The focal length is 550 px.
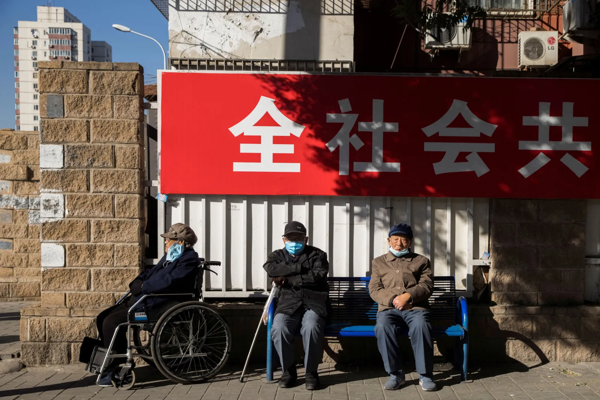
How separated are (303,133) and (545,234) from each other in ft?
8.95

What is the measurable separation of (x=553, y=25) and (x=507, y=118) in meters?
6.04

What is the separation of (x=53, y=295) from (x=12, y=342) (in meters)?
1.25

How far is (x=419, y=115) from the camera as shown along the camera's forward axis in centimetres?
575

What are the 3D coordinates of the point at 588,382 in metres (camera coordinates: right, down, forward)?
(2.62, 1.65, 5.02)

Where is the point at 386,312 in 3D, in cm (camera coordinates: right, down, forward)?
(79, 103, 506)

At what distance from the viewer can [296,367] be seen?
5.20 m

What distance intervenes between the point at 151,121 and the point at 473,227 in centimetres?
365

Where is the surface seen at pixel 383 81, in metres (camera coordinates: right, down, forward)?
(0.88, -1.23, 5.76)

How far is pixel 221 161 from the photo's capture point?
5734 mm

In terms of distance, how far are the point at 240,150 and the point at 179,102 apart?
0.81 metres

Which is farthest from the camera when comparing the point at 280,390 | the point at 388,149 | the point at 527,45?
the point at 527,45

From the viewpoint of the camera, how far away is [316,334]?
4906 millimetres

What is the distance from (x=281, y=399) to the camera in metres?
4.59

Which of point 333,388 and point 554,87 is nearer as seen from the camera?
point 333,388

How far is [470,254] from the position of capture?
5.81 m

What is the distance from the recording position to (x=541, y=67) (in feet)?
32.9

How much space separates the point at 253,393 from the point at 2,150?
21.3ft

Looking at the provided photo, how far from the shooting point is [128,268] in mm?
5652

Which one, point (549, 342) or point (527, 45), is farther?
point (527, 45)

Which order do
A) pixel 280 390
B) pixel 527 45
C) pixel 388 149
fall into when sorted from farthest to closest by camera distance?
pixel 527 45 > pixel 388 149 > pixel 280 390

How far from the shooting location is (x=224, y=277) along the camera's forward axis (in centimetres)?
579

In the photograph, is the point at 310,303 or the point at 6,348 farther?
the point at 6,348
